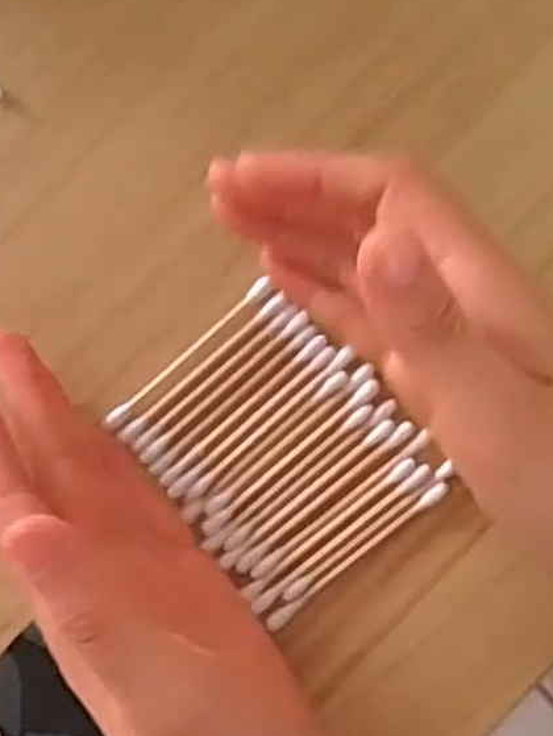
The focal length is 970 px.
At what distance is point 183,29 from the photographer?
0.320m

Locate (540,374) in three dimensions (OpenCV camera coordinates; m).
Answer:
(0.061, 0.002, 0.231)

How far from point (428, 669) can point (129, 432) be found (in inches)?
4.65

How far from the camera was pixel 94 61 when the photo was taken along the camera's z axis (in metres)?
0.320

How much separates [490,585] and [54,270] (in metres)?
0.171

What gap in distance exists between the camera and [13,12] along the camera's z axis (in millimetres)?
321

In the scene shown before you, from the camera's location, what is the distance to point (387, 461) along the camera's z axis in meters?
0.306

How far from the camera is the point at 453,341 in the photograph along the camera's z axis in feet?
0.742

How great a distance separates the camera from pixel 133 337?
1.034ft

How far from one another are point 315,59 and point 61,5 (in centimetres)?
8.8

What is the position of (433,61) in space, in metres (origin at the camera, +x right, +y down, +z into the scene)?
(0.051, -0.099, 0.317)

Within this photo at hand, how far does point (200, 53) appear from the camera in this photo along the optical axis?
31.9cm

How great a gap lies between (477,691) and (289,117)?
190mm

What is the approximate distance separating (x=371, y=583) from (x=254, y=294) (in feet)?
0.322

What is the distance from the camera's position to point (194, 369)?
1.017 ft

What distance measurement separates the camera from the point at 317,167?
25.6cm

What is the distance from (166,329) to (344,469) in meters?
0.073

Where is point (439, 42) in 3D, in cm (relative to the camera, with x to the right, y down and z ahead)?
(5.2, -10.6, 31.8)
